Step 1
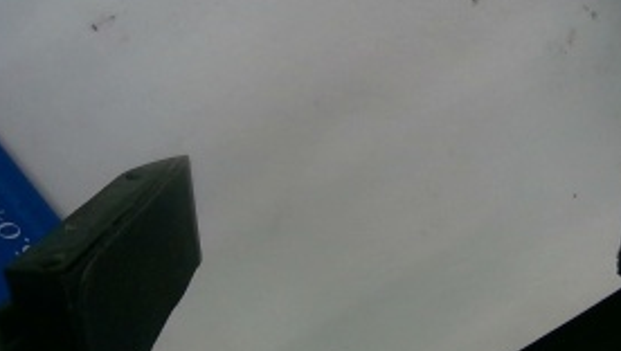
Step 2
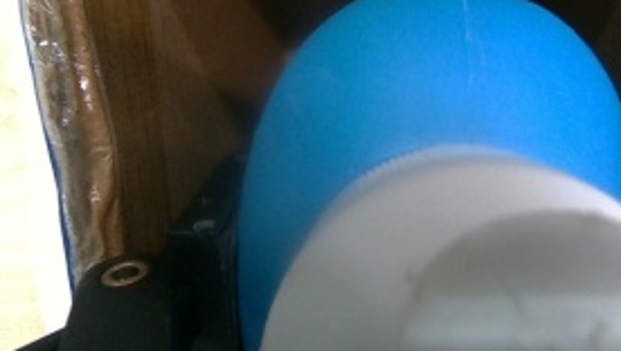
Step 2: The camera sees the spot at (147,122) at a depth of 7.7 centimetres.
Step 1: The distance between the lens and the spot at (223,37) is 19.6 centimetres.
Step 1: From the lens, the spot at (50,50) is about 19.8 centimetres away.
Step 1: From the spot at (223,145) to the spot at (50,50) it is 7.6 centimetres.
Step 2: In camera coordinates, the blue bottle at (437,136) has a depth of 7.3 centimetres.
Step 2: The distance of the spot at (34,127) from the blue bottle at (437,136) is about 24.3 centimetres.
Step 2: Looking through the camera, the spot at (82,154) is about 6.5 centimetres away.
